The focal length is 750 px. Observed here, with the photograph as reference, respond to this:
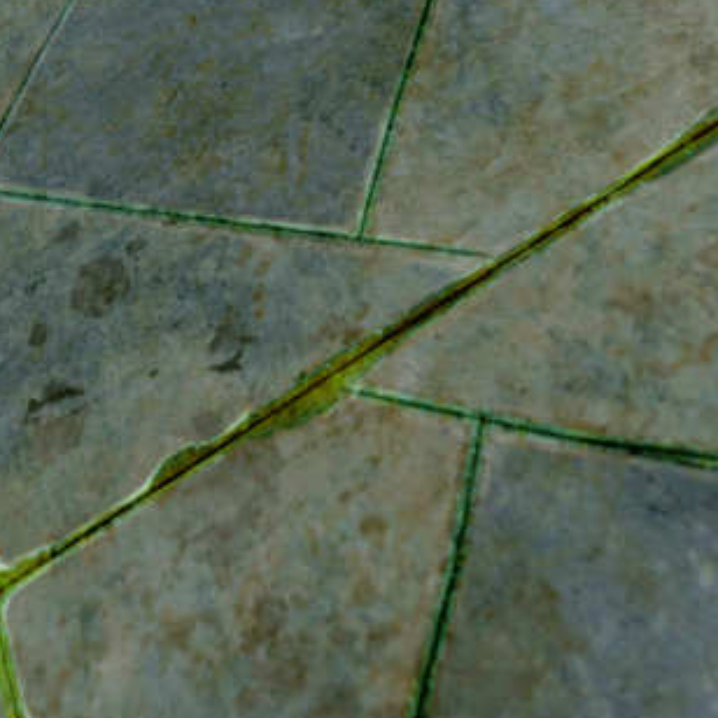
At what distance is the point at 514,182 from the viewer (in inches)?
34.8

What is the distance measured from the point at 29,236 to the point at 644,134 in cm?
85

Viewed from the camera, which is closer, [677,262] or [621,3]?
[677,262]

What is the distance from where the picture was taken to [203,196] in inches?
39.3

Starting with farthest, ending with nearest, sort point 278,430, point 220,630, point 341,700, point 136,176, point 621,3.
point 136,176 > point 621,3 > point 278,430 > point 220,630 > point 341,700

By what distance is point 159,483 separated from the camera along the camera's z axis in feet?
2.88

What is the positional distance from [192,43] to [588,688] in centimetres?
99

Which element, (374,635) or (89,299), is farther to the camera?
(89,299)

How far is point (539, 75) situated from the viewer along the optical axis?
923mm

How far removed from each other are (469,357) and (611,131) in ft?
1.07

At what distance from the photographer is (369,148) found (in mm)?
954

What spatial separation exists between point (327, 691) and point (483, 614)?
0.54 feet

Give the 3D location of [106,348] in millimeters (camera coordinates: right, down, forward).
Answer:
(-329, -20, 959)

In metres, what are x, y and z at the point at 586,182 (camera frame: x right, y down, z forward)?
(0.26, -0.21, 0.86)

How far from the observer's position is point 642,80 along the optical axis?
882 millimetres

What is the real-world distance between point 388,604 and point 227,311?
0.39 m

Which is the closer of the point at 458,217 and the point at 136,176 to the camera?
the point at 458,217

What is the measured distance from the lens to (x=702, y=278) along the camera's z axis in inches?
31.1

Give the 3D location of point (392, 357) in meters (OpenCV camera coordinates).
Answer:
(0.04, -0.01, 0.85)

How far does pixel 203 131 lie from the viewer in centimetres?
104

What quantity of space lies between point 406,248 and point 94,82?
63 centimetres

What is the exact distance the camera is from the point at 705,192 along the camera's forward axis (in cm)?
82

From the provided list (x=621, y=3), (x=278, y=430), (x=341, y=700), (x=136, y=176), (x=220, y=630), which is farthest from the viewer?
(x=136, y=176)
